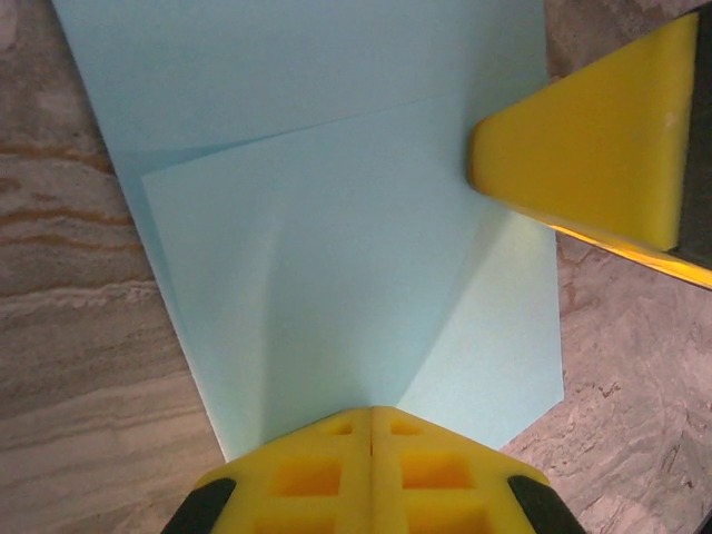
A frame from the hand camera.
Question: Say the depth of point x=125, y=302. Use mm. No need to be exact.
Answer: 64 mm.

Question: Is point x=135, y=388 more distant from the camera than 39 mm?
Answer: Yes.

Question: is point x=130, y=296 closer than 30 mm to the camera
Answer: No.

